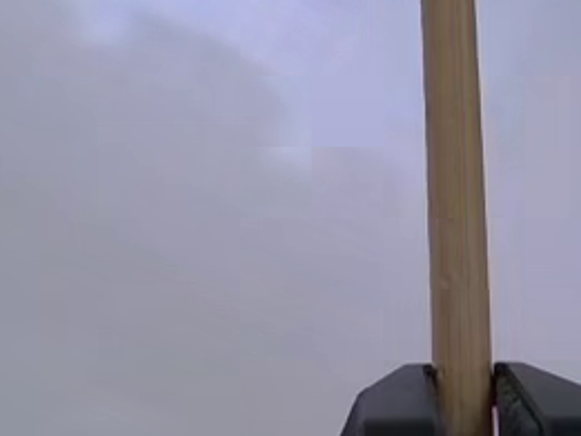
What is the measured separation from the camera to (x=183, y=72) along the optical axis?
0.461 meters

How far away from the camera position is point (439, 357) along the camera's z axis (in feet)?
0.316

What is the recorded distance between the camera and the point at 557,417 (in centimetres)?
7.6

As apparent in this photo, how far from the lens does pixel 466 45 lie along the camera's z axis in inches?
4.14

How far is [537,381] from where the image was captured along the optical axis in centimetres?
8.5

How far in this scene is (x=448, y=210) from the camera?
0.100 metres

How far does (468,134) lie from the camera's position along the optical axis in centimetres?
10.3

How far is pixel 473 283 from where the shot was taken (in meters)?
0.098

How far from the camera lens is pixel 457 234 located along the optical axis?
0.326 feet
